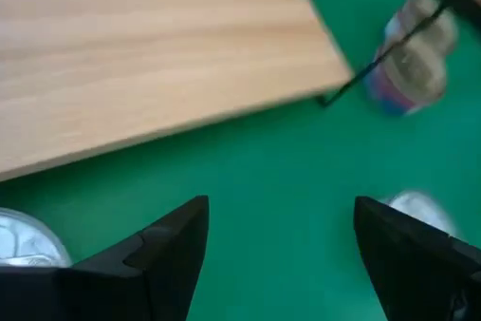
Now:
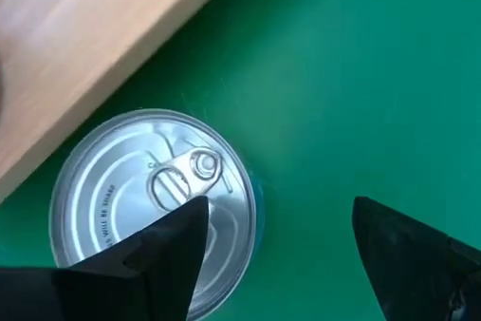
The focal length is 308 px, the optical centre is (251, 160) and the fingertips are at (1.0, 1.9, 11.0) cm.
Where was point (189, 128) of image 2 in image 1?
[40, 234]
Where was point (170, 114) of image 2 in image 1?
[26, 218]
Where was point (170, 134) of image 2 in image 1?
[21, 235]
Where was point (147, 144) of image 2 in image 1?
out of view
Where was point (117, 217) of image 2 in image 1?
out of view
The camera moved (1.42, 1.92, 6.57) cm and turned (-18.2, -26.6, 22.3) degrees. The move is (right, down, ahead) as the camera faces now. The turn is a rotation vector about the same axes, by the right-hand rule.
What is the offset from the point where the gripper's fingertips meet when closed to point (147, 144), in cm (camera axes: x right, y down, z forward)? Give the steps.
Same point in image 1: out of view, so can't triangulate
Estimated depth ≈ 12.3 cm
Right of the camera = (x - centre x) · depth / focal length = (147 - 251) · 12.3 / 308 = -4.2 cm
Down from the camera = (y - centre y) · depth / focal length = (144 - 160) · 12.3 / 308 = -0.6 cm
From the fingertips = (right, down, depth) - fingertips = (-4.2, -0.6, 12.3) - (1.0, 1.9, 11.0) = (-5.2, -2.5, 1.3) cm
Is that point where the fingertips would close? no
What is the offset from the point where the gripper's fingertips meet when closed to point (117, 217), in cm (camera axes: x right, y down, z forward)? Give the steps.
Same point in image 1: out of view, so can't triangulate
Estimated depth ≈ 12.5 cm
Right of the camera = (x - centre x) · depth / focal length = (117 - 251) · 12.5 / 308 = -5.4 cm
Down from the camera = (y - centre y) · depth / focal length = (217 - 160) · 12.5 / 308 = 2.3 cm
From the fingertips = (right, down, depth) - fingertips = (-5.4, 2.3, 12.5) - (1.0, 1.9, 11.0) = (-6.4, 0.4, 1.5) cm
Is that point where the fingertips would close? no
